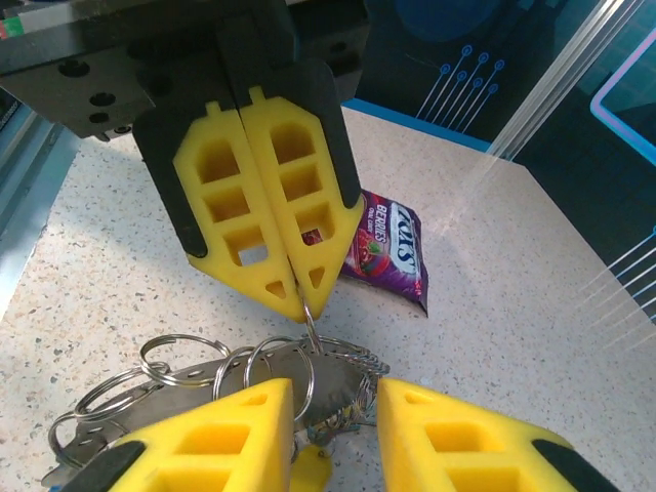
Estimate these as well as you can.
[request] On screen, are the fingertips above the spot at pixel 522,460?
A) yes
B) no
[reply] A
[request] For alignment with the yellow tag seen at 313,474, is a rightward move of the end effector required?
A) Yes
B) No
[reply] B
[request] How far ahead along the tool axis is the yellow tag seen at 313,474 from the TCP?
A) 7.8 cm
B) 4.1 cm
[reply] A
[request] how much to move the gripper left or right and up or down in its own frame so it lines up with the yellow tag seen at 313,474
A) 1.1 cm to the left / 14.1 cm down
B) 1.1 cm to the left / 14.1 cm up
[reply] A
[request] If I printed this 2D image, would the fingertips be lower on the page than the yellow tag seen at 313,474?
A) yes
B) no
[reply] B
